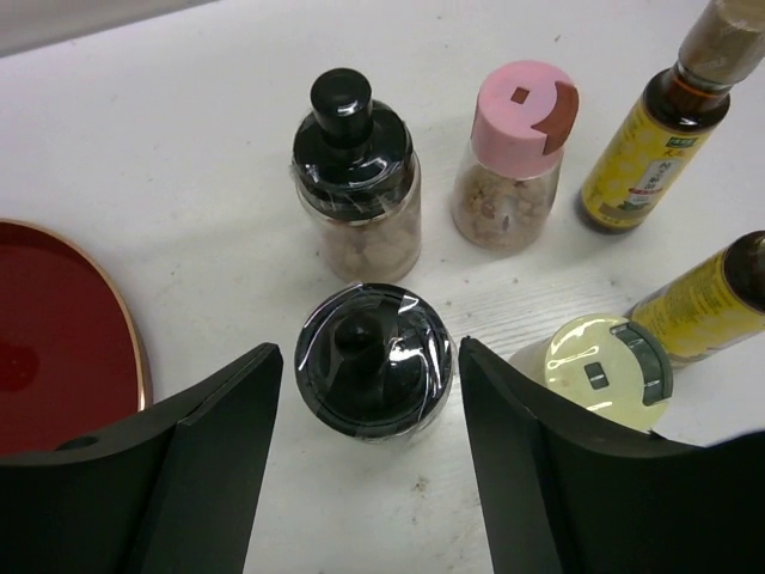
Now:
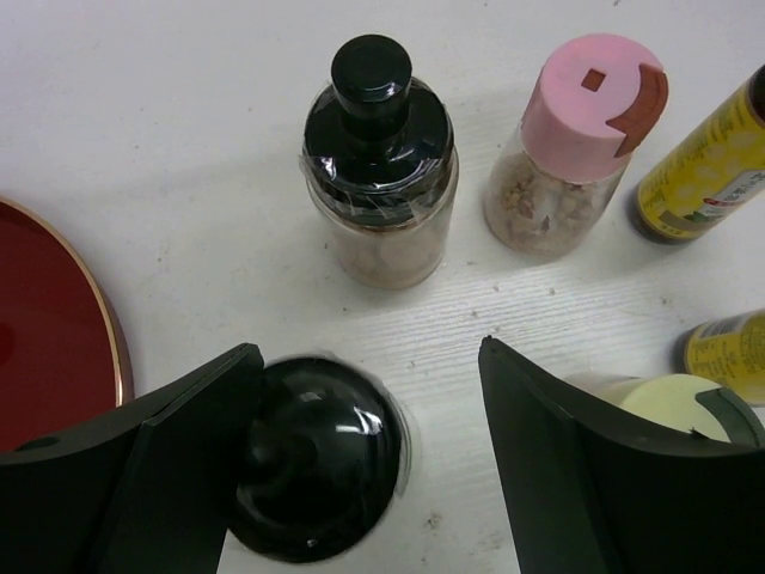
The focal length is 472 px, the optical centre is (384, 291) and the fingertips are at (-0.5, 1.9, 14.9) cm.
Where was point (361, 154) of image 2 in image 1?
[338, 161]
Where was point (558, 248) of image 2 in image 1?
[518, 242]
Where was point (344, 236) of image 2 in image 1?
[330, 235]
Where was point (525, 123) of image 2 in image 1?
[473, 135]
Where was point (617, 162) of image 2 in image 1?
[547, 159]
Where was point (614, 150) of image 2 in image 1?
[542, 148]
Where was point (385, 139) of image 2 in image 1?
[355, 147]
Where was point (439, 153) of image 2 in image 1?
[400, 157]
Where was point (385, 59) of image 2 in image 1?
[350, 84]
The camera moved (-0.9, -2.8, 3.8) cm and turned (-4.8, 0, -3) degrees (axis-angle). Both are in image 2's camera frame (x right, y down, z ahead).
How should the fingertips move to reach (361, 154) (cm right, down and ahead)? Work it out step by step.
Same point in image 1: (338, 161)
Lens distortion: small
Without the rotation = (338, 161) rotated by (4.8, 0, 3) degrees = (345, 115)
Shift in y = 115 - 154 = -39 px
Pixels from centre = 115 - 291 = -176 px
Depth = (focal length * move down - pixels from centre * move ahead) / shift = (472 * (-2.8) - (-176) * 3.8) / (-39) = (-1321.6 - (-668.8)) / (-39) = -652.8 / (-39) = 16.7 cm
Right of the camera = (x - centre x) * depth / focal length = (361 - 384) * 16.7 / 472 = -0.8 cm
Down from the camera = (y - centre y) * depth / focal length = (154 - 291) * 16.7 / 472 = -4.8 cm
From the fingertips = (right, down, depth) - fingertips = (-0.8, -4.8, 16.7) - (-0.5, 1.9, 14.9) = (-0.3, -6.7, 1.8) cm
Between the fingers? no
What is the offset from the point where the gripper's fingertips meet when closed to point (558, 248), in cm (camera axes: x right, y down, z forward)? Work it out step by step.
Same point in image 1: (518, 242)
Lens distortion: small
Without the rotation = (518, 242) rotated by (4.8, 0, 3) degrees = (523, 209)
Shift in y = 209 - 248 = -39 px
Pixels from centre = 209 - 291 = -82 px
Depth = (focal length * move down - pixels from centre * move ahead) / shift = (472 * (-2.8) - (-82) * 3.8) / (-39) = (-1321.6 - (-311.6)) / (-39) = -1010 / (-39) = 25.9 cm
Right of the camera = (x - centre x) * depth / focal length = (558 - 384) * 25.9 / 472 = 9.5 cm
Down from the camera = (y - centre y) * depth / focal length = (248 - 291) * 25.9 / 472 = -2.4 cm
From the fingertips = (right, down, depth) - fingertips = (9.5, -2.4, 25.9) - (-0.5, 1.9, 14.9) = (10.0, -4.3, 11.0) cm
Between the fingers? no
